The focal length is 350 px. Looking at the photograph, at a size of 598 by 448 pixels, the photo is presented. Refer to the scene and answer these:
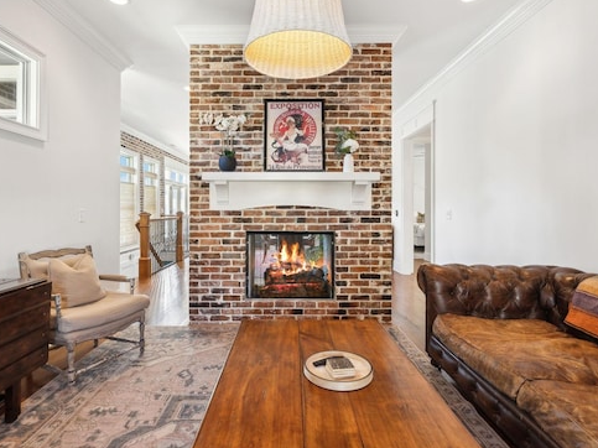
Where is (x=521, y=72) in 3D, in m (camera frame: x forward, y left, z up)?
(3.09, -1.90, 1.30)

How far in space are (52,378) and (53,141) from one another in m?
1.82

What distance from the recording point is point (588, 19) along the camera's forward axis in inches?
95.4

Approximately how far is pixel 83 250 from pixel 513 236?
12.4ft

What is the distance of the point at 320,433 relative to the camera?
117cm

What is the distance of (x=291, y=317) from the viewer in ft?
11.5

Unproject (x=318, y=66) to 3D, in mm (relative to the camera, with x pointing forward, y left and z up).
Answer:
(1902, -104, 866)

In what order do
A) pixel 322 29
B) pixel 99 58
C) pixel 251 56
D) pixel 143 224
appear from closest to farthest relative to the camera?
pixel 322 29
pixel 251 56
pixel 99 58
pixel 143 224

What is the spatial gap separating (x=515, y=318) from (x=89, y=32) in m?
4.22

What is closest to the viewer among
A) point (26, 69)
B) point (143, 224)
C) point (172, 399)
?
point (172, 399)

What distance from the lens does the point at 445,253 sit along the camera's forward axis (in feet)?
14.8

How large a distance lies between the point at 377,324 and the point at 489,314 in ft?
2.67

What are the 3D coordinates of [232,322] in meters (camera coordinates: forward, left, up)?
(3.52, 0.68, -0.98)

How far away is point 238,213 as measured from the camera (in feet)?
11.4

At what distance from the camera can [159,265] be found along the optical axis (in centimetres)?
700

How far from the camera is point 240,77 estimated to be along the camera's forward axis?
3.38 meters

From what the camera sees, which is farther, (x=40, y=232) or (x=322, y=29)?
(x=40, y=232)

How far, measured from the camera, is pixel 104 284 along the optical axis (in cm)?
413

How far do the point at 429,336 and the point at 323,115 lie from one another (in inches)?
84.4

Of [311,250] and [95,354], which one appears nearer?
[95,354]

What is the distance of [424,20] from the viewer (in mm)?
3195

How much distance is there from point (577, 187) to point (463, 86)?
6.35ft

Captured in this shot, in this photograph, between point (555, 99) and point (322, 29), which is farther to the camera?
point (555, 99)
